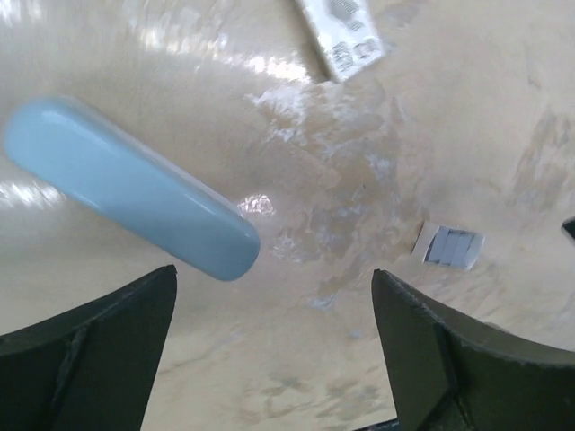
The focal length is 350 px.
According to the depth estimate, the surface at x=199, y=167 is 182 mm from the camera.
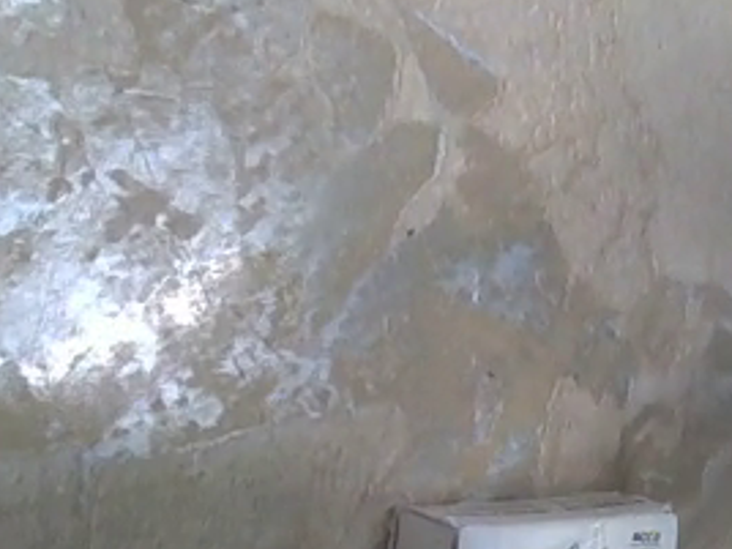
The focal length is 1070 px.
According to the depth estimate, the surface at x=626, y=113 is 196 mm from the camera.
